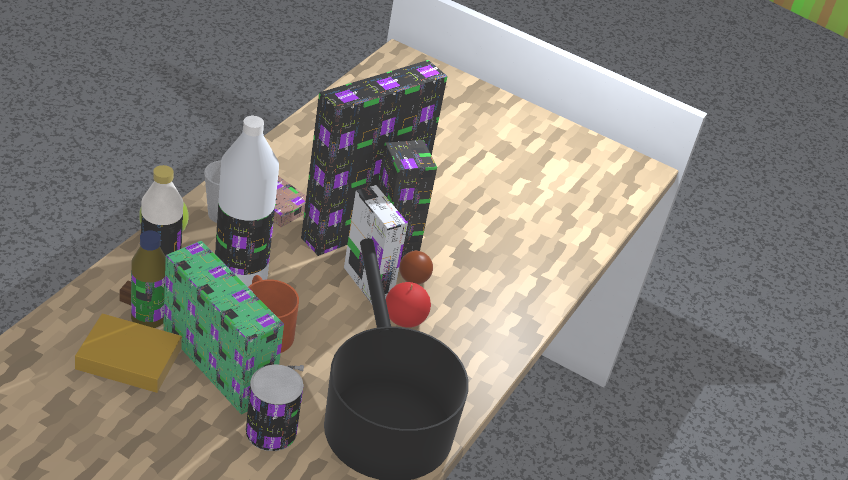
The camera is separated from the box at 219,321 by 1.81 meters.
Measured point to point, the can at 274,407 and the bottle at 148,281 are 0.30 meters apart.
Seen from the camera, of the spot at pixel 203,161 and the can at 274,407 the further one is the spot at pixel 203,161.
